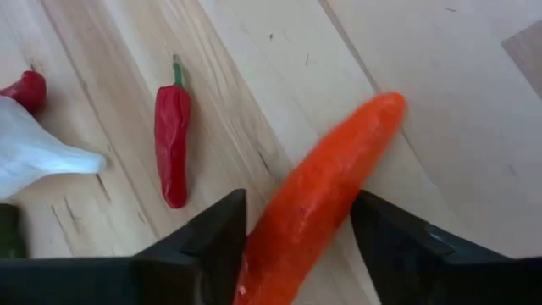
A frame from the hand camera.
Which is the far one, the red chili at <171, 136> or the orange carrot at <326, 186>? the red chili
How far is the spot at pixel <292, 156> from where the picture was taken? ~4.4 in
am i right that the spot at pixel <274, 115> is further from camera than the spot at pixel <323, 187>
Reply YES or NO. YES
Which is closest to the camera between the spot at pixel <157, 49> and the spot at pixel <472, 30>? the spot at pixel <472, 30>
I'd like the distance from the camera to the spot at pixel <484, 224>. ~3.7 in
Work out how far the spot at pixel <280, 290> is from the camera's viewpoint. ~3.5 in
